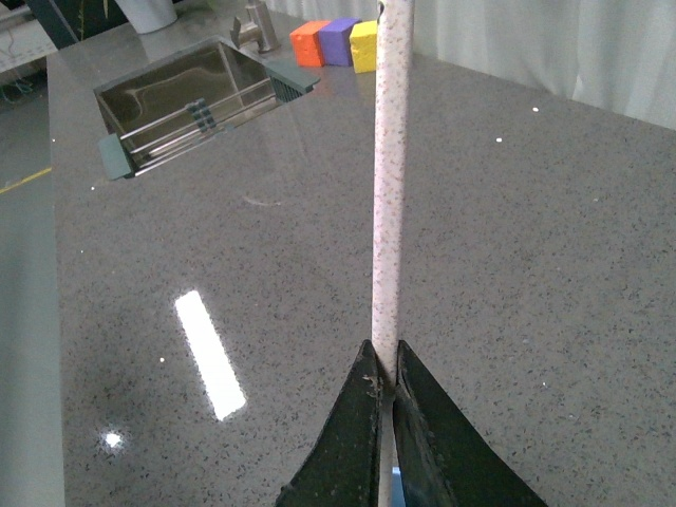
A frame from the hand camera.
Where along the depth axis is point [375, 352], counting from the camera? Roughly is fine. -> Roughly 9 cm.
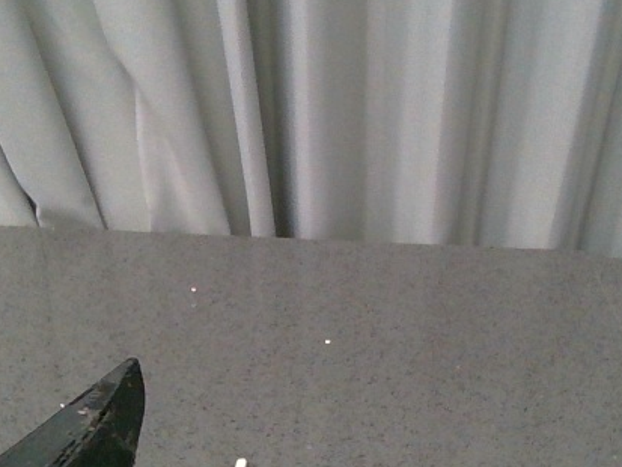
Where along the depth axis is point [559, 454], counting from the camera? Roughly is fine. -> Roughly 43 cm.
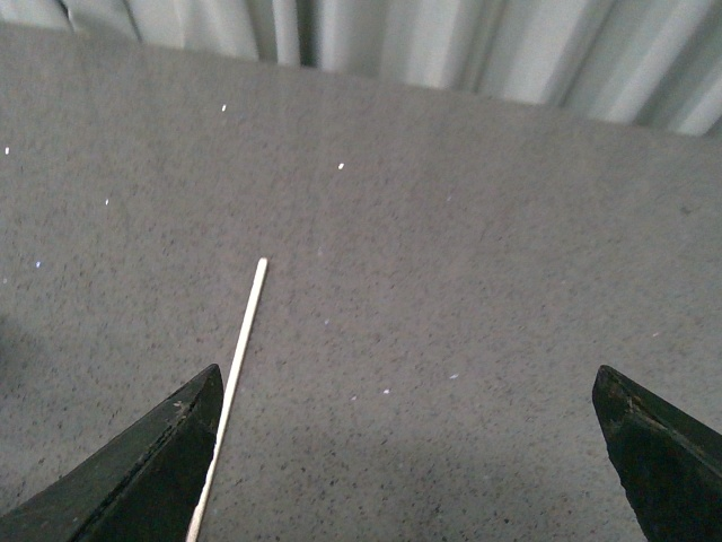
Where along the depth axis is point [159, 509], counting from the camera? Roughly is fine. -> Roughly 7 cm.
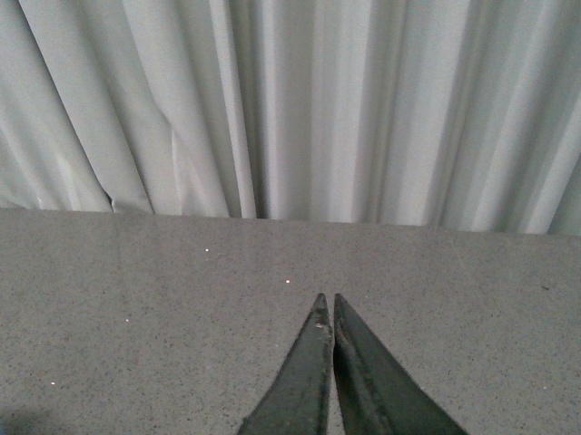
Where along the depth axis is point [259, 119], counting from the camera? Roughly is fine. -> Roughly 63 cm.
